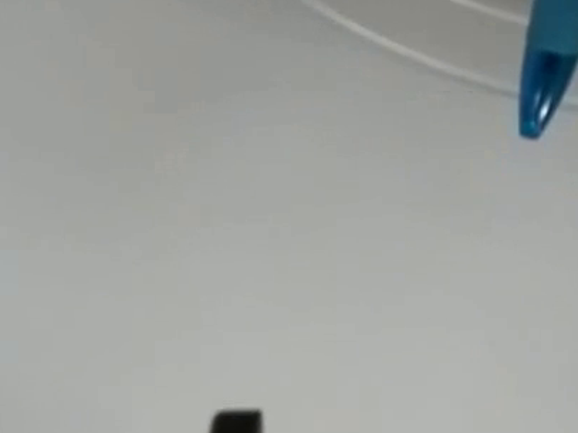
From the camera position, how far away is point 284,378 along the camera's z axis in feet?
1.692

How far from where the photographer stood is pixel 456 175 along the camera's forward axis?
1.723ft

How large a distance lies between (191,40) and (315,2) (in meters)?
0.331

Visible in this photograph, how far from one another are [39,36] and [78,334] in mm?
139

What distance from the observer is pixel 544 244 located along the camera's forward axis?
1.759 feet

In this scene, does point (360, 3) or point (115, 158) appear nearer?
point (360, 3)

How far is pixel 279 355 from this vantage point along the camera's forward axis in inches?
20.27

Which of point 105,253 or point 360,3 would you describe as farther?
point 105,253

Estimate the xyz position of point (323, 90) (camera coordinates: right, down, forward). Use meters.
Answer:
(0.017, -0.060, 0.513)

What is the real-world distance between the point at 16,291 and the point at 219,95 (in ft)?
0.440

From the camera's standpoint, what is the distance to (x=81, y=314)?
504 millimetres

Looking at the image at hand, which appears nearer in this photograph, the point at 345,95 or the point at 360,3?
the point at 360,3

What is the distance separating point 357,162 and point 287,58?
2.34 inches

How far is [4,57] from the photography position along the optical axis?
0.496 meters

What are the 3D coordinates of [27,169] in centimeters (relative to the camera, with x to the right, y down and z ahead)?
(-12.2, -2.1, 50.0)

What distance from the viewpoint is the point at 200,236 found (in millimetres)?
509

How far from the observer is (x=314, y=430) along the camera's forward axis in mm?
518

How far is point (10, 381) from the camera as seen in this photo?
19.79 inches

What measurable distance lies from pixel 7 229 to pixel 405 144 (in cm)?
19.5

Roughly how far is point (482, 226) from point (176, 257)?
15.4 centimetres

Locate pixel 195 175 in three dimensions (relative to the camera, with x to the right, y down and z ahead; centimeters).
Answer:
(-4.4, -1.9, 50.7)
